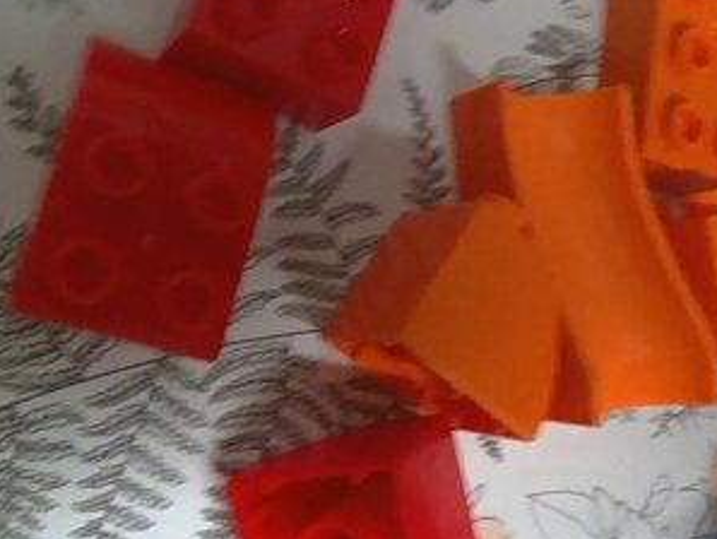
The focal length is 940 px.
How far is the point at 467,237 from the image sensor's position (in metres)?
0.154

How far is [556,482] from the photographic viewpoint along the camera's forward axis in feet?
0.645

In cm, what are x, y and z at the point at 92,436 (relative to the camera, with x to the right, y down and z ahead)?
(-4.3, 2.8, 15.7)

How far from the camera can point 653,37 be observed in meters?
0.192

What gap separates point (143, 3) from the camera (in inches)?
6.48

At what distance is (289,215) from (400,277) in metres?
0.026

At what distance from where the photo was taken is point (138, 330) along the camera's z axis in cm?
14.1

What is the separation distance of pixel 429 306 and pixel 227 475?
0.160 feet

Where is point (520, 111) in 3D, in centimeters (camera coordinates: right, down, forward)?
(3.1, -3.0, 17.8)

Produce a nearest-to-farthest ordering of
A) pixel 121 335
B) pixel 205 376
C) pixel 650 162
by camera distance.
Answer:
pixel 121 335
pixel 205 376
pixel 650 162

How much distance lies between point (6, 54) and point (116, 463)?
0.069 meters

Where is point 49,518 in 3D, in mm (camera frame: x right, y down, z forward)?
(-49, 40, 153)

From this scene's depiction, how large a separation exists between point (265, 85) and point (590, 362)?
0.072 metres

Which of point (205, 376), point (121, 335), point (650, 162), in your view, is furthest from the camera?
point (650, 162)

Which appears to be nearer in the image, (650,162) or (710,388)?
(710,388)

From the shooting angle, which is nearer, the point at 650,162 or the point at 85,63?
the point at 85,63

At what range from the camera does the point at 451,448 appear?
0.552 ft

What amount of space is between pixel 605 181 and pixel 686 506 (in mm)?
83

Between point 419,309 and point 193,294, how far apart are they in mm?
35

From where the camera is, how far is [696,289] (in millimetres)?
182

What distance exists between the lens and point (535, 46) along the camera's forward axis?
0.200m

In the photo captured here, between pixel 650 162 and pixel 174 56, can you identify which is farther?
pixel 650 162

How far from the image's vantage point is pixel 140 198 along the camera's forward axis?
0.463 ft
